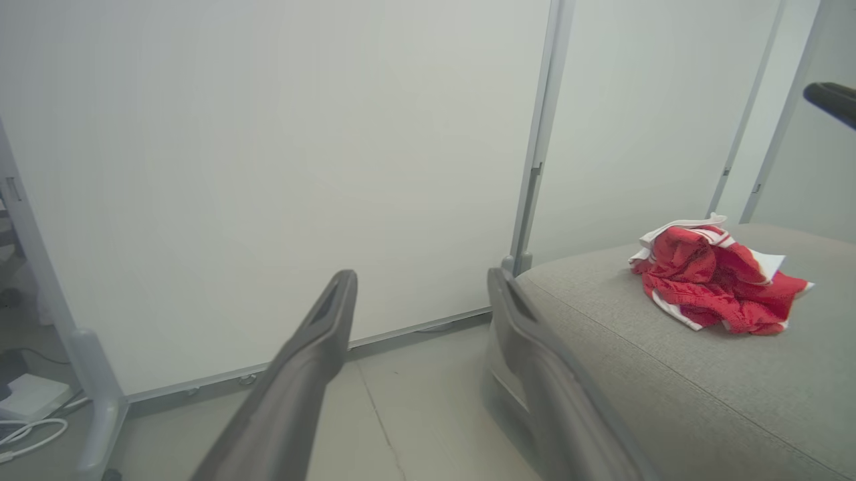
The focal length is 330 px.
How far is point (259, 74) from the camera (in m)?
0.513
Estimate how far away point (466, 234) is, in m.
0.844
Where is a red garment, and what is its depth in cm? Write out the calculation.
Pixel: (714, 282)
Edge pixels: (696, 329), (735, 241)
Size in pixels = √((735 - 696)² + (329 - 241)²) = 96 px
Real size ≈ 13.1 cm
Depth = focal length · real size / size in pixels = 330 · 13.1 / 96 = 45.0 cm
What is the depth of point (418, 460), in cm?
60.8
